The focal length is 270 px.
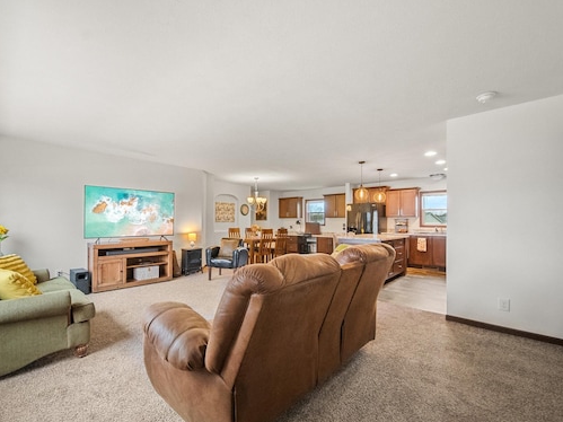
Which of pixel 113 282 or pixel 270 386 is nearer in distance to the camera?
pixel 270 386

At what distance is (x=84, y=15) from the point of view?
1.45 m

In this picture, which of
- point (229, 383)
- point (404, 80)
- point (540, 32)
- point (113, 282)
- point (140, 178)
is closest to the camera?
point (229, 383)

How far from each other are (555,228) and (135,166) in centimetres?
574

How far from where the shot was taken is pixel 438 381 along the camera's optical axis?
6.63 ft

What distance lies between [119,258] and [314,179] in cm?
512

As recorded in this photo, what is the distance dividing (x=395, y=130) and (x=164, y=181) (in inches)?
165

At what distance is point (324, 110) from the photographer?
9.72 ft

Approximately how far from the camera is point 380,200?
21.0 ft

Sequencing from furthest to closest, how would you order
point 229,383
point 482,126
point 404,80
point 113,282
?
point 113,282 > point 482,126 > point 404,80 > point 229,383

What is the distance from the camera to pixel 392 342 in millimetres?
2653

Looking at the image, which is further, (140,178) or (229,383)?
(140,178)

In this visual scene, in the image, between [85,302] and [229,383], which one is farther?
[85,302]

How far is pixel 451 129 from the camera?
11.1ft

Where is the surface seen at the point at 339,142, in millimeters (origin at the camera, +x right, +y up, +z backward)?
(800, 995, -4174)

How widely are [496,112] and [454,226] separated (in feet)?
4.05

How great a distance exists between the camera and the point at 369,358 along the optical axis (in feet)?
7.60

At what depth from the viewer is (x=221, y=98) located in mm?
2593

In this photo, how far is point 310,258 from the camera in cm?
143

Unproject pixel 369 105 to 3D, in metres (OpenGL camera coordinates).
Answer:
(0.85, 1.05, -2.89)

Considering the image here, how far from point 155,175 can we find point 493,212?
5188mm

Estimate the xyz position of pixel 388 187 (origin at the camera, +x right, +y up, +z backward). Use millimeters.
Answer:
(2834, 612, -7873)

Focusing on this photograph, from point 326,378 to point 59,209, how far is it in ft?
14.5
